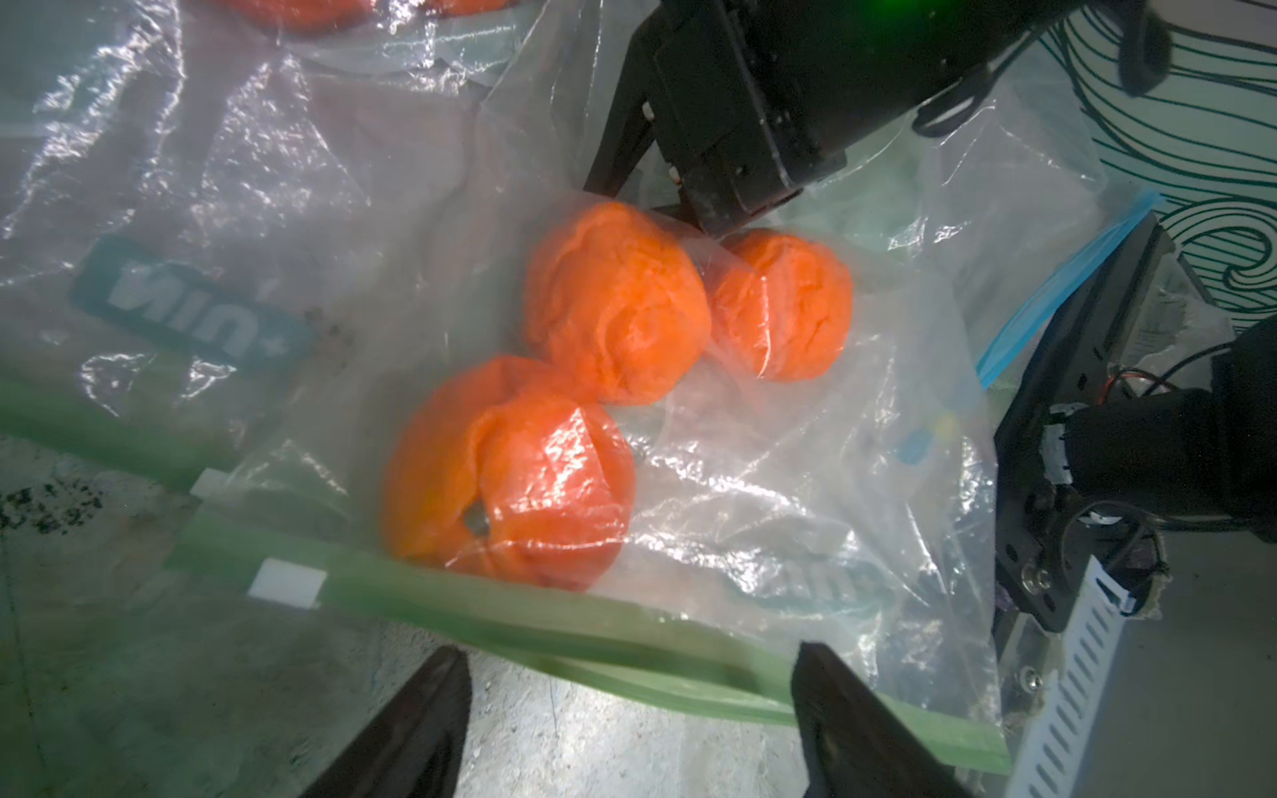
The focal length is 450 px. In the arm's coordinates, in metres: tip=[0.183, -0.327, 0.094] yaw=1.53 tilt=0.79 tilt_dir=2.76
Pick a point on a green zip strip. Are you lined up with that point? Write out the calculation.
Green zip strip: at (143, 455)
Going straight down, the gripper lands at: (561, 601)
Offset right in the picture ≈ -0.135 m
Offset up in the picture ≈ 0.046 m
Picture right, in the arm's axes = (cos(yaw), sin(yaw)) = (cos(1.53), sin(1.53)) = (0.041, 0.999)
Picture up, in the arm's axes = (-sin(yaw), cos(yaw)) = (-0.999, 0.041)
Move = offset right × picture right + offset up × picture up = -0.135 × (0.041, 0.999) + 0.046 × (-0.999, 0.041) = (-0.051, -0.133) m
Target = tip + move = (0.183, -0.327) + (-0.051, -0.133) = (0.132, -0.460) m
Length of the move = √((-0.051)² + (-0.133)²) = 0.142 m
Lined up (within 0.02 m)? 0.142 ≥ 0.02, so no
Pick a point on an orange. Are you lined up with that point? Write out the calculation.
Orange: at (614, 300)
Going straight down, the gripper lands at: (561, 601)
Offset right in the picture ≈ 0.002 m
Offset up in the picture ≈ 0.088 m
Picture right, in the arm's axes = (cos(yaw), sin(yaw)) = (cos(1.53), sin(1.53)) = (0.041, 0.999)
Picture up, in the arm's axes = (-sin(yaw), cos(yaw)) = (-0.999, 0.041)
Move = offset right × picture right + offset up × picture up = 0.002 × (0.041, 0.999) + 0.088 × (-0.999, 0.041) = (-0.088, 0.006) m
Target = tip + move = (0.183, -0.327) + (-0.088, 0.006) = (0.095, -0.321) m
Length of the move = √((-0.088)² + 0.006²) = 0.088 m
Lined up (within 0.02 m)? 0.088 ≥ 0.02, so no
